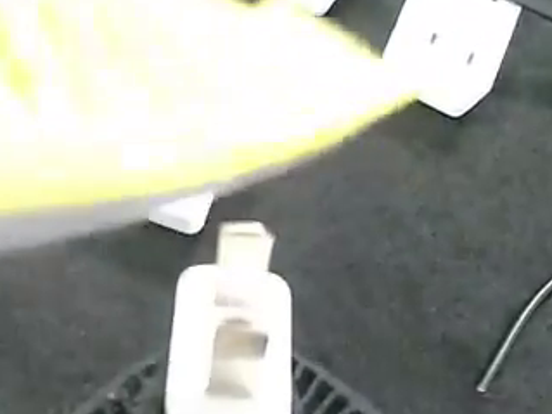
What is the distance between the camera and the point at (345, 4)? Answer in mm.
I'd say 243 millimetres.
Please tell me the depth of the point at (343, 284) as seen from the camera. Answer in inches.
It's about 8.8 inches away.
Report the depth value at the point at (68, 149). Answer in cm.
4.4 centimetres.
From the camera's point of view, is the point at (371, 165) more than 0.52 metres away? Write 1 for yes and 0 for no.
0
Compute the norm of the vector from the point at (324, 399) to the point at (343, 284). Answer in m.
Around 0.107 metres.
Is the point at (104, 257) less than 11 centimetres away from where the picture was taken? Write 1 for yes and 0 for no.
0
